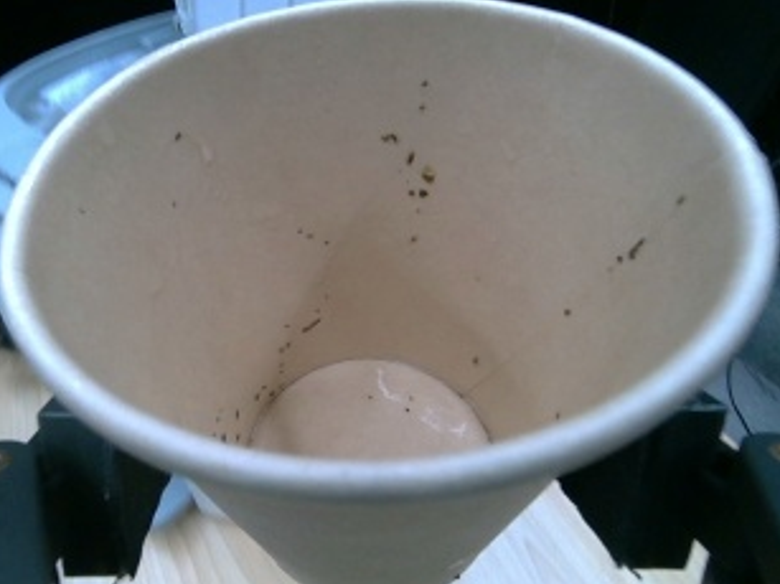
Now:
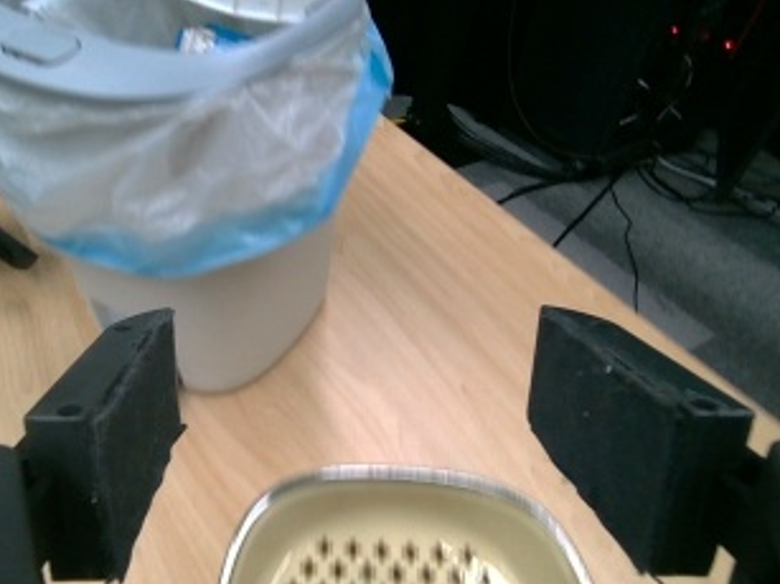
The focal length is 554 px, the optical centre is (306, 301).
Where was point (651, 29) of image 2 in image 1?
[764, 78]
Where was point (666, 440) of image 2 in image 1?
on the gripper
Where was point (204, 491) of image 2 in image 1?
out of view
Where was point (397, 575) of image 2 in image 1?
out of view
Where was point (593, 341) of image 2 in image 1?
on the gripper
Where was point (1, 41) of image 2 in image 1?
out of view
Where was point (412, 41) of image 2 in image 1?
hidden
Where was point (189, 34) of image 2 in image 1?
hidden
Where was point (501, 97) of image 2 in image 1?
hidden
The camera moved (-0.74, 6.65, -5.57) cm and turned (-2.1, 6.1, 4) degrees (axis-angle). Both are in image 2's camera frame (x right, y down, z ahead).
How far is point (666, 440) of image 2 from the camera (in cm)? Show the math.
Match in image 1: it moves with the camera, so can't triangulate
Depth by eye ≈ 6.7 cm
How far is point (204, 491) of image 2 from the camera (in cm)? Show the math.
Match in image 1: out of view, so can't triangulate
Depth by eye ≈ 36.4 cm
